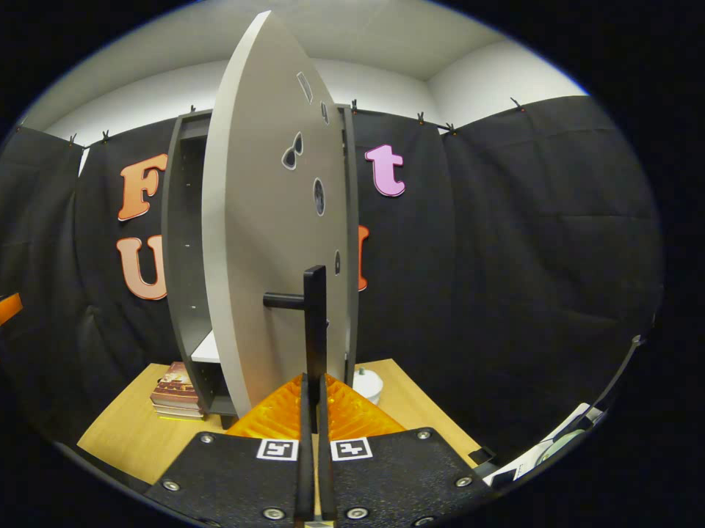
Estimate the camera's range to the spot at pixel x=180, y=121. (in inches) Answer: The spot at pixel x=180, y=121 sits about 4.2 in away.
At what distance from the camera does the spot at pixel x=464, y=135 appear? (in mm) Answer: Maybe 358 mm.
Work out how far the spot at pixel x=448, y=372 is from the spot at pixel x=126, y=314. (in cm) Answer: I'd say 59.7 cm.
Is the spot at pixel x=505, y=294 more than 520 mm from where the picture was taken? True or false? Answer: false
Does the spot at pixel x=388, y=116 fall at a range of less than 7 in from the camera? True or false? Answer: false
